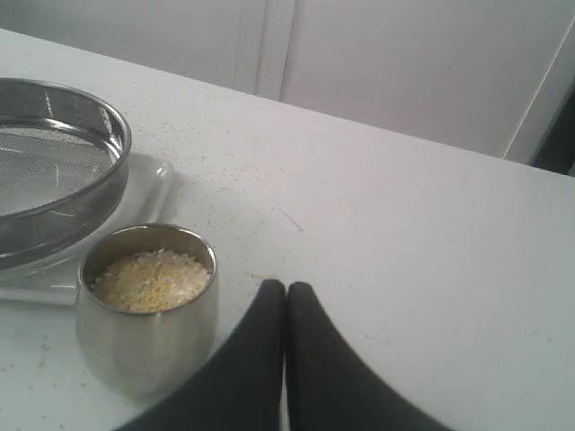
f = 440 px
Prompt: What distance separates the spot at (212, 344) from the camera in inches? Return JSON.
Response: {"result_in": 10.0}

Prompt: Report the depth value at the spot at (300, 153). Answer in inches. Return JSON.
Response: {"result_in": 20.9}

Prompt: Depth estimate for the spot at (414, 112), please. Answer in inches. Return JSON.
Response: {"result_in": 41.8}

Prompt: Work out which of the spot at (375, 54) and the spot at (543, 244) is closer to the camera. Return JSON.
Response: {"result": "spot at (543, 244)"}

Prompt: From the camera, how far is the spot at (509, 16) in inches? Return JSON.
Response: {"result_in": 35.6}

